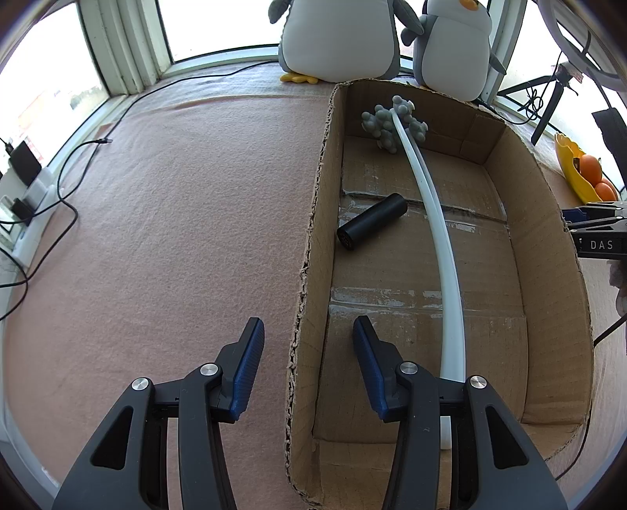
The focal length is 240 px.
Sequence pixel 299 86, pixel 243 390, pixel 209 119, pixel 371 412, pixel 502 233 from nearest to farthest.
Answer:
pixel 243 390 → pixel 371 412 → pixel 502 233 → pixel 209 119 → pixel 299 86

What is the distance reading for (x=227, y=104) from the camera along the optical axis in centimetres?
24.9

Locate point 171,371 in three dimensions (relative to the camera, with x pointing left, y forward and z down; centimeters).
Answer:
(8.4, 12.0, 6.7)

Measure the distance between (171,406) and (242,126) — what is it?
0.250 metres

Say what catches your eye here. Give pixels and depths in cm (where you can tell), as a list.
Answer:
- black cylinder [370,221]: 14.4 cm
- white looped massager [435,219]: 11.6 cm
- power strip [28,243]

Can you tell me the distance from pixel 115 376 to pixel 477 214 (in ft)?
0.999

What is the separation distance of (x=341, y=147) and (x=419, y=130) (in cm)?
6.7

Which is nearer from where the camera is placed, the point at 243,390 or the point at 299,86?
the point at 243,390

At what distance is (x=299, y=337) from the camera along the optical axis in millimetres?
73

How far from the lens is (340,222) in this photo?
160mm

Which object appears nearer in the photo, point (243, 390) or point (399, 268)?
point (243, 390)

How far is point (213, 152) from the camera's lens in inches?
7.98

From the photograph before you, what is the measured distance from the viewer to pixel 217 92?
0.274 meters

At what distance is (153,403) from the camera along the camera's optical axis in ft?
0.194

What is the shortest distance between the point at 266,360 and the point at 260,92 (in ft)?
1.036

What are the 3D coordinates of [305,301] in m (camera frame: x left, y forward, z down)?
(0.001, 0.078, 0.013)

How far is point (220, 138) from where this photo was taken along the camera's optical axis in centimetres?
21.3

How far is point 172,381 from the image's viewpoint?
0.233ft
